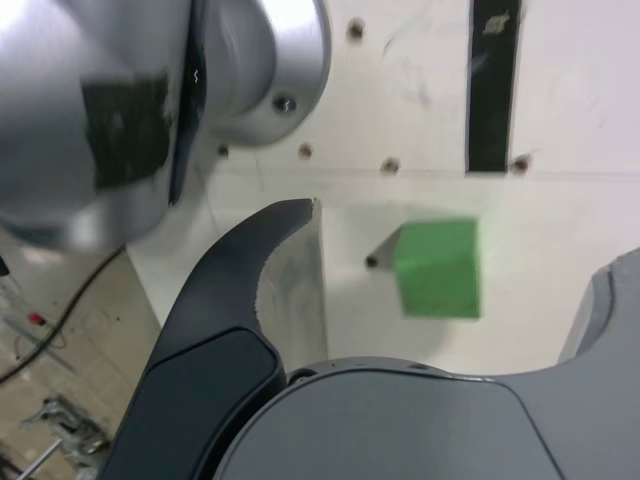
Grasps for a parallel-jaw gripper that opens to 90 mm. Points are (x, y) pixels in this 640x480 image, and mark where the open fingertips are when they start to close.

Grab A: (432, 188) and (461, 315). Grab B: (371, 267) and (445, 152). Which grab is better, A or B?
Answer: A

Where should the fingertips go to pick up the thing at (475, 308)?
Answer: [[389, 258], [504, 256]]

